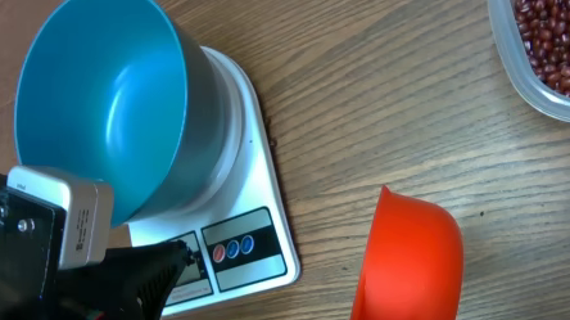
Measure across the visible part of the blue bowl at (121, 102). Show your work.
True span ~ 16.1 cm
Edges: (32, 44), (212, 167)
Apparent span = sqrt((212 - 32)**2 + (167 - 44)**2) = 218 px
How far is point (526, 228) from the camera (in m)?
0.27
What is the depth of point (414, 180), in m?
0.30
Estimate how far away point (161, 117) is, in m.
0.34
